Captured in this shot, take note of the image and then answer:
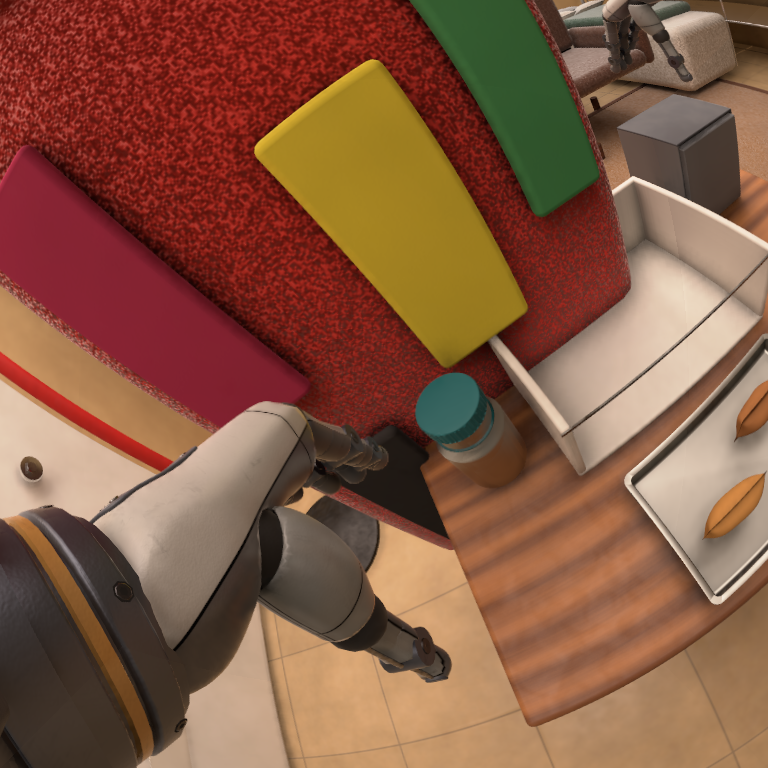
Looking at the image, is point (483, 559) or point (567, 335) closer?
point (483, 559)

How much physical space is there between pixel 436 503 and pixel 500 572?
0.465ft

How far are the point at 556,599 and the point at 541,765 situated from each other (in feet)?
2.882

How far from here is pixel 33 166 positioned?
7.49 inches

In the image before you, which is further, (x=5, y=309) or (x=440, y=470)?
(x=5, y=309)

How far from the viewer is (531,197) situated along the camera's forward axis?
0.345 m

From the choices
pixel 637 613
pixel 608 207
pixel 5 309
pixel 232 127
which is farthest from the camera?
pixel 5 309

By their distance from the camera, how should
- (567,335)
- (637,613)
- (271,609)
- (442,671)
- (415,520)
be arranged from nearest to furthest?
(271,609) < (442,671) < (637,613) < (567,335) < (415,520)

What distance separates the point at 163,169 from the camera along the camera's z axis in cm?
25.9

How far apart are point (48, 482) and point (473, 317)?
146.5 cm

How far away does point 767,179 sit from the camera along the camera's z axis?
100.3cm

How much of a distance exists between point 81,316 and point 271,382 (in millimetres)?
215

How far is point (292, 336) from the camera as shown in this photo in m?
0.406

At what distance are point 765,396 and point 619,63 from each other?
455 millimetres

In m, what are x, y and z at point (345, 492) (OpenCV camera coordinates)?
(-0.063, 0.178, 0.617)

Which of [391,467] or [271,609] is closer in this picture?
[271,609]

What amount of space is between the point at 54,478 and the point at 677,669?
2024 millimetres

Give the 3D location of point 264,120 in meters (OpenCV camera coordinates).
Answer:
(-0.099, -0.219, 0.260)

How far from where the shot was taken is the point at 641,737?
537mm

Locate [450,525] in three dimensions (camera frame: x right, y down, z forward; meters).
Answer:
(0.090, 0.191, 0.496)

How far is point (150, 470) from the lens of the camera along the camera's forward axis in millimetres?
1598

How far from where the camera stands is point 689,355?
0.399m

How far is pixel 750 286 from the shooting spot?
1.100 ft
